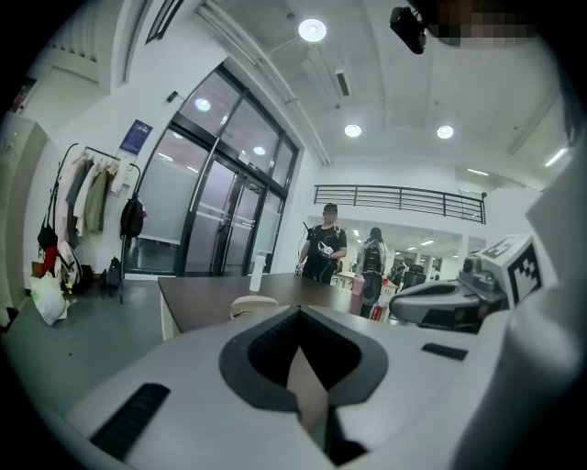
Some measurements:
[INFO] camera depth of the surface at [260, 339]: 0.2ft
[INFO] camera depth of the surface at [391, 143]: 11.7ft
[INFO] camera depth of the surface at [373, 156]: 14.0ft
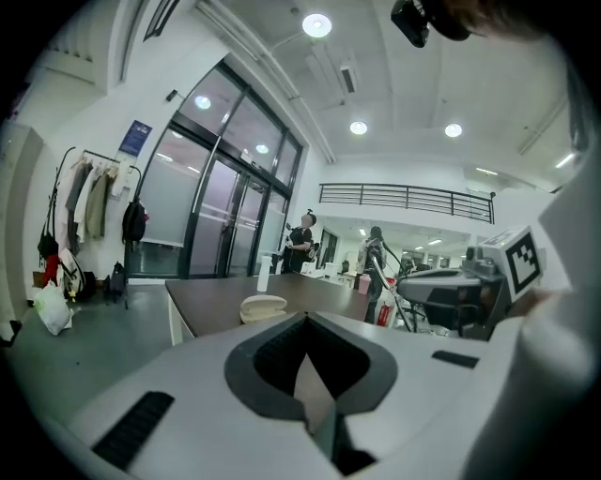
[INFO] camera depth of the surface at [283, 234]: 13.3ft
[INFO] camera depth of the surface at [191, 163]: 6.0ft
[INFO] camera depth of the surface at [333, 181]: 15.6ft
